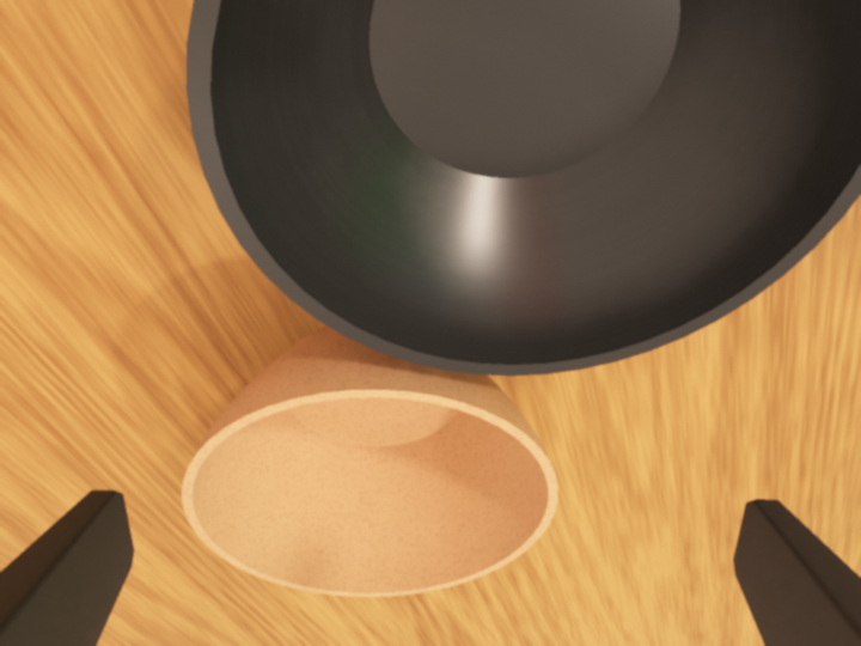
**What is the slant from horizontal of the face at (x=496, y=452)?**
Roughly 63 deg

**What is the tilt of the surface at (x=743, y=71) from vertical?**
Roughly 42 deg

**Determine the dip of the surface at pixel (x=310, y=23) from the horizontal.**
Roughly 50 deg

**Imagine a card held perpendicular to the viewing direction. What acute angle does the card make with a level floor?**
Roughly 44 deg

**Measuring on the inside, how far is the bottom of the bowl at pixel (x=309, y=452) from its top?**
Roughly 5 cm

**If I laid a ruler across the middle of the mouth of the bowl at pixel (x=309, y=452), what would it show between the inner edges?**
Roughly 12 cm

